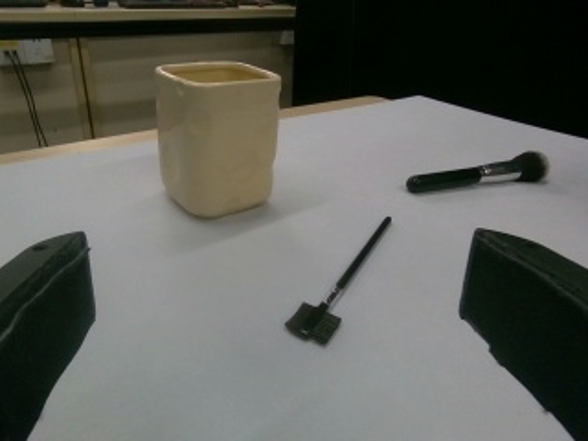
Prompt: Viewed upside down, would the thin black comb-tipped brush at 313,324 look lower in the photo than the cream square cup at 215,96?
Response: No

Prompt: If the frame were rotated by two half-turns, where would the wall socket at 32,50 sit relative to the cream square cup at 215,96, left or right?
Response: Left

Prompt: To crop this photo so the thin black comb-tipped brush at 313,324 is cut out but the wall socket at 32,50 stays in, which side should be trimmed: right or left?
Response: Right

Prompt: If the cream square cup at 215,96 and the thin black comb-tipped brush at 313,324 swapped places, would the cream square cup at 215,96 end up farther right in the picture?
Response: Yes

